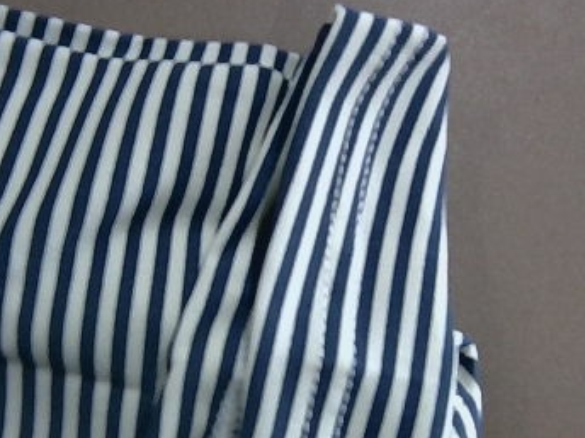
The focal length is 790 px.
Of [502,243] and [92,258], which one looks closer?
[92,258]

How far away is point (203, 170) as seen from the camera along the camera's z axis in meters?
0.170

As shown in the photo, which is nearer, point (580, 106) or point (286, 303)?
point (286, 303)

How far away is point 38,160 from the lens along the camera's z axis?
0.164m

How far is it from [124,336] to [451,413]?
67 mm

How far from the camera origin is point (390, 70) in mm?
179

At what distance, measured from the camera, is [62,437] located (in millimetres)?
155

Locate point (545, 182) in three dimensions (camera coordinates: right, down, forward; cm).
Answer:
(5.9, -0.8, 18.7)

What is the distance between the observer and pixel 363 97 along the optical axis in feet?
0.576

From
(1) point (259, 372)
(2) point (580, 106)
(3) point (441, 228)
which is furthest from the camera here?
(2) point (580, 106)

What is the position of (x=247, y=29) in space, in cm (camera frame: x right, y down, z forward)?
(-1.0, -4.3, 18.6)

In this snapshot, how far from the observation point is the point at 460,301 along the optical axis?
0.178 metres

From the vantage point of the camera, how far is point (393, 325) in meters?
0.157

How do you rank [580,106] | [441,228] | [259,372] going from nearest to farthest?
[259,372] → [441,228] → [580,106]

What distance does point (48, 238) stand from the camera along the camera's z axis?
0.159m

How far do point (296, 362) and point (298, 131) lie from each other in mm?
51

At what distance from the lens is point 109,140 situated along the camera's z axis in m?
0.167

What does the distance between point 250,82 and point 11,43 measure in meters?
0.052

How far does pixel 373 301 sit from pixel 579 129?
7.2cm

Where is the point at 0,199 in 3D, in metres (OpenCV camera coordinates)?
(-0.060, -0.004, 0.160)

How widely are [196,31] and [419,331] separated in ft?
0.279

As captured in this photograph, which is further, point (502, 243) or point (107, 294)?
point (502, 243)

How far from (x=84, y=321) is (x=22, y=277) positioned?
0.049 feet
